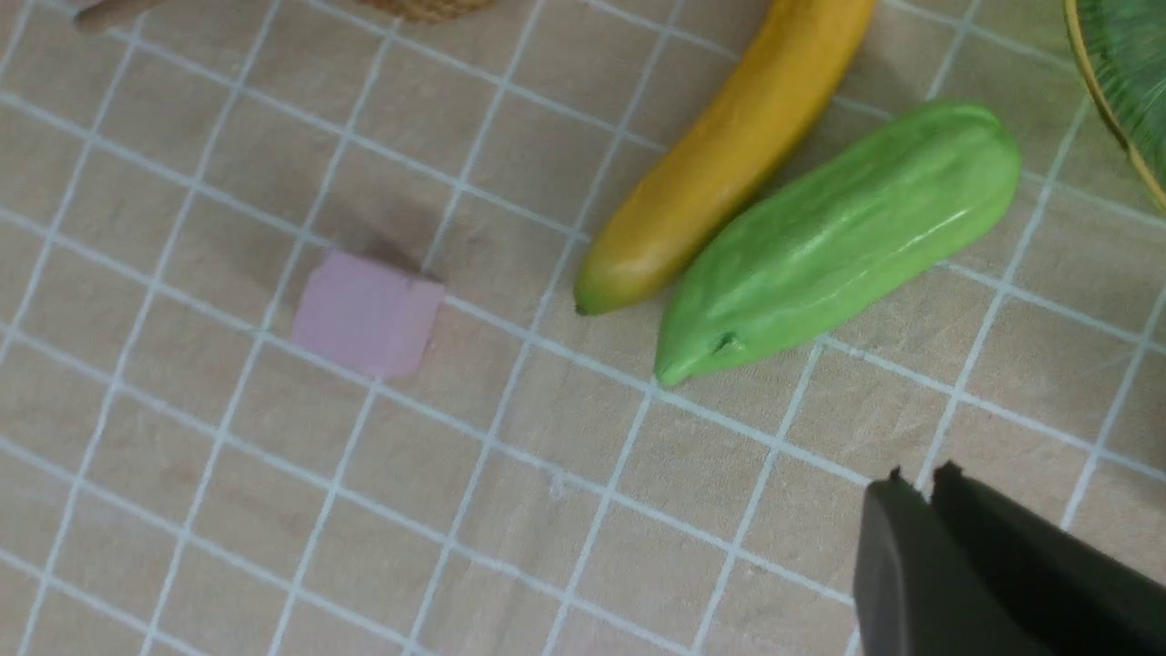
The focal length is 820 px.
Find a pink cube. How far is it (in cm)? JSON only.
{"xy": [366, 312], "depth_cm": 28.1}
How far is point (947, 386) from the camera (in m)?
0.300
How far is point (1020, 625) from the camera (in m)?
0.081
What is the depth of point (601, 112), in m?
0.321
